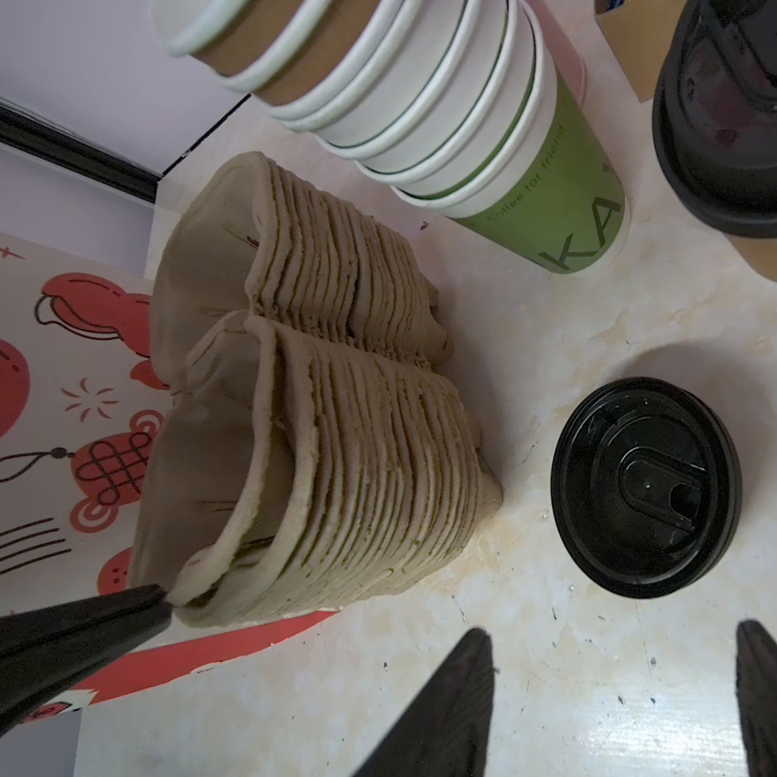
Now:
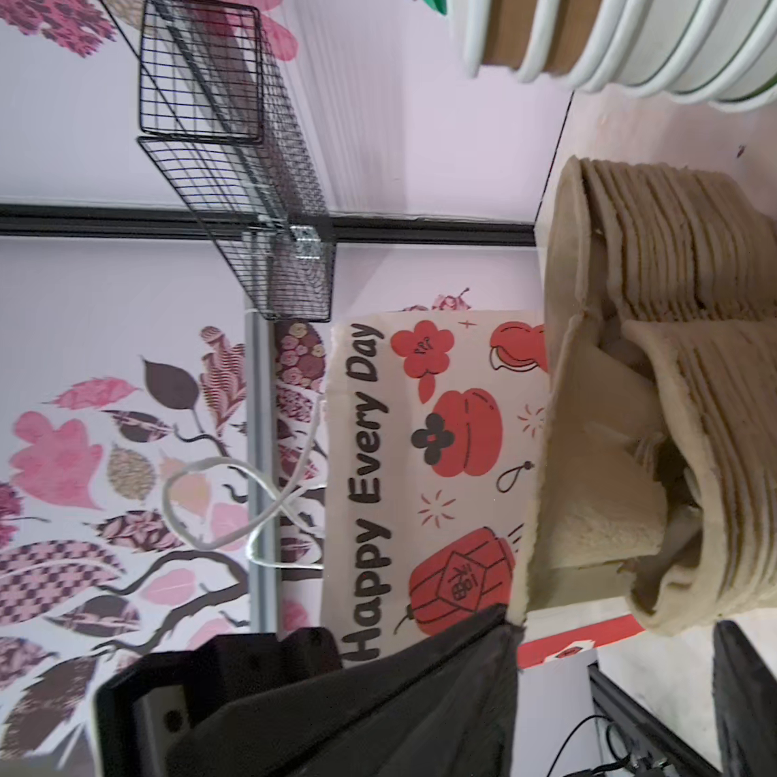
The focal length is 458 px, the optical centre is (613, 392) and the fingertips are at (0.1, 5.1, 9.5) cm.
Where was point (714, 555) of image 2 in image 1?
[291, 525]
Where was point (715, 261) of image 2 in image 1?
[373, 303]
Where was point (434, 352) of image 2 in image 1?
out of view
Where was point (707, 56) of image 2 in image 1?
[396, 155]
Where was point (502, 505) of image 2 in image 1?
out of view
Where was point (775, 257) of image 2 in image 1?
[428, 319]
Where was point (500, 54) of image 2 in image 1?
[213, 57]
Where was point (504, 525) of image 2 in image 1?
out of view
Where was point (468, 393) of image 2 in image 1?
out of view
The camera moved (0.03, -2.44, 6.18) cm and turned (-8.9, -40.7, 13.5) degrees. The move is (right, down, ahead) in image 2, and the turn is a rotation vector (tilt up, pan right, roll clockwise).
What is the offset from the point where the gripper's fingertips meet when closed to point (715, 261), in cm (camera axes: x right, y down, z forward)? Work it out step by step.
Same point in image 1: (373, 303)
Lens distortion: small, but non-square pixels can throw off triangulation
Estimated depth ≈ 21.6 cm
Right of the camera ≈ 4.8 cm
Down from the camera ≈ -5.7 cm
Offset = (right, down, depth) − fingertips = (4.8, -5.7, 21.6) − (0.1, 5.1, 9.5) = (4.7, -10.8, 12.1) cm
Would the fingertips close on that exact spot? no
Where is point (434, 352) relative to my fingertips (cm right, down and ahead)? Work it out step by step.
Same point in image 1: out of view, so can't triangulate
Estimated depth ≈ 31.0 cm
Right of the camera ≈ -12.1 cm
Down from the camera ≈ -2.5 cm
Offset = (right, down, depth) − fingertips = (-12.1, -2.5, 31.0) − (0.1, 5.1, 9.5) = (-12.2, -7.6, 21.5) cm
Would the fingertips close on that exact spot? no
